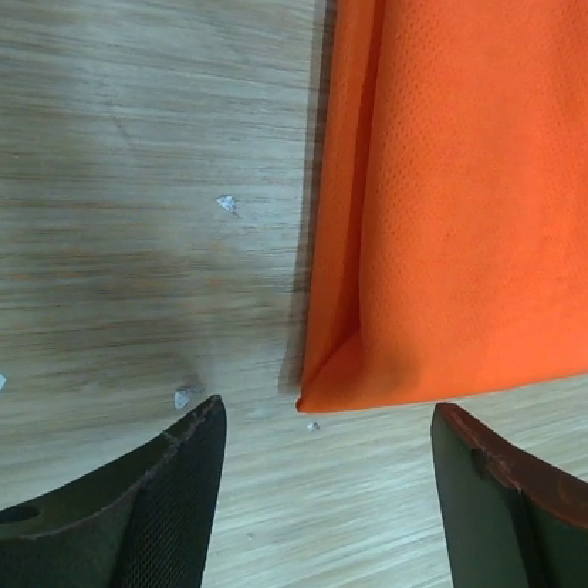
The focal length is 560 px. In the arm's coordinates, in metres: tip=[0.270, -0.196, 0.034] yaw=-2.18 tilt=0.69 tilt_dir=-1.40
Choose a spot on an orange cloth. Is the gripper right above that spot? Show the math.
Orange cloth: at (560, 176)
Where the gripper would land: (307, 390)
Gap right in the picture ≈ 0.073 m
Gap up in the picture ≈ 0.057 m
Picture right, in the arm's axes = (cos(yaw), sin(yaw)) = (cos(-2.18), sin(-2.18)) = (-0.572, -0.820)
Picture up, in the arm's axes = (-sin(yaw), cos(yaw)) = (0.820, -0.572)
Move = gap right · picture right + gap up · picture up = 0.073 · (-0.572, -0.820) + 0.057 · (0.820, -0.572) = (0.005, -0.092) m
Goal = tip + move = (0.270, -0.196) + (0.005, -0.092) = (0.275, -0.288) m
Length of the move = √(0.005² + (-0.092)²) = 0.092 m
Lined up (within 0.02 m)? 0.092 ≥ 0.02, so no
